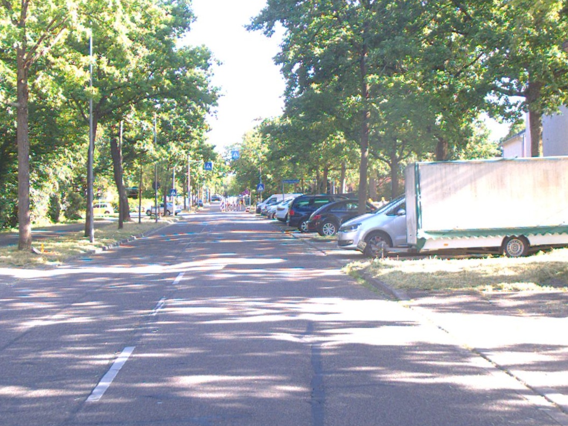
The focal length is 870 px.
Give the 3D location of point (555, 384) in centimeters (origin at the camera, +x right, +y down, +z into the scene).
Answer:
(233, 140, 759)

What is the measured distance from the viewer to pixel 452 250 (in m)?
20.6

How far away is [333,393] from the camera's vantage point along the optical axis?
23.6ft

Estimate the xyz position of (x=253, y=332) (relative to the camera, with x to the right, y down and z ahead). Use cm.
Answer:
(-36, 136, 1044)

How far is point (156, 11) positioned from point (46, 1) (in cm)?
477

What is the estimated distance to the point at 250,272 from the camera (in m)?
19.2

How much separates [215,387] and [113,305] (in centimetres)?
696

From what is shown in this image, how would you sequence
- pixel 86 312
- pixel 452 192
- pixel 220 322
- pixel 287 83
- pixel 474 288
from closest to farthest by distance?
pixel 220 322 → pixel 86 312 → pixel 474 288 → pixel 452 192 → pixel 287 83

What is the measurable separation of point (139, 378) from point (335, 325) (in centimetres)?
383

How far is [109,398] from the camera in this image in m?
7.00

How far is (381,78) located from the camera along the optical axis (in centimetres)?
3991

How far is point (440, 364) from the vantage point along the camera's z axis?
8.52 m

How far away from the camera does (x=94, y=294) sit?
52.0ft

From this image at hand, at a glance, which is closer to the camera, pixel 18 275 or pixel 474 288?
pixel 474 288

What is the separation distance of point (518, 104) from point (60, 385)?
1117 inches

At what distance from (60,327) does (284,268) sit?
30.1ft

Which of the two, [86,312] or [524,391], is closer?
[524,391]

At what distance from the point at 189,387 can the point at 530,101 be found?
22.2m

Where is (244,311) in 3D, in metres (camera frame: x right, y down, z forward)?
(-0.56, 1.33, 12.41)

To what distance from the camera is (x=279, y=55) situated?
1278 inches

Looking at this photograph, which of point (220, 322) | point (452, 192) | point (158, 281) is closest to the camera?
point (220, 322)

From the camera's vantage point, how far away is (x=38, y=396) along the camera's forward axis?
731cm

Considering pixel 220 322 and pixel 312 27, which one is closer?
pixel 220 322
